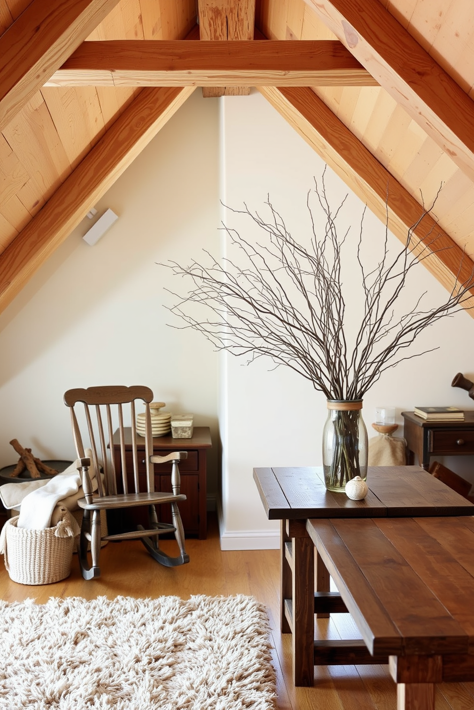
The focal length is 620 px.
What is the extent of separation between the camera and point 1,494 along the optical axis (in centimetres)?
353

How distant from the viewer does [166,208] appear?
4129mm

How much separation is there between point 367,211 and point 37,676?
2790 mm

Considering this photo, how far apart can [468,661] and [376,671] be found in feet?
3.57

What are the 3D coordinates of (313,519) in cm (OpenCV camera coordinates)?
(26, 57, 213)

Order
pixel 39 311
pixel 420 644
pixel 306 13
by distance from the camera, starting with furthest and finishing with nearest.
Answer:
1. pixel 39 311
2. pixel 306 13
3. pixel 420 644

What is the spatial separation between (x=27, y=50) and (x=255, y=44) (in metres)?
0.87

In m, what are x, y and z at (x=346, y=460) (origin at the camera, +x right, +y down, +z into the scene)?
(0.40, 0.39, 2.31)

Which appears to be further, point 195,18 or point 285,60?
point 195,18

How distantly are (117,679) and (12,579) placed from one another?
1196 millimetres

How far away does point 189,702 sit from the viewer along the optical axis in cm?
215

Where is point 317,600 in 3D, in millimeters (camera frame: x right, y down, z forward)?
(314, 965, 2438)

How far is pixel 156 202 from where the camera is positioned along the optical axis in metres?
4.12

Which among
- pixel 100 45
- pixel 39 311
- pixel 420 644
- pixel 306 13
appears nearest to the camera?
pixel 420 644

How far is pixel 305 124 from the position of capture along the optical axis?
323cm

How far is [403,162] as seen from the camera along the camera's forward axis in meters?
2.91

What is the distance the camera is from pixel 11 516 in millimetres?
3838

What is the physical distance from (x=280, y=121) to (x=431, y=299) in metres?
1.33

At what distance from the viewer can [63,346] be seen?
4137 mm

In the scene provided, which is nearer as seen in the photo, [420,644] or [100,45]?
[420,644]

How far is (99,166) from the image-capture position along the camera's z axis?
322cm

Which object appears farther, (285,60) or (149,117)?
(149,117)

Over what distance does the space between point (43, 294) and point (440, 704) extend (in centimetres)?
322
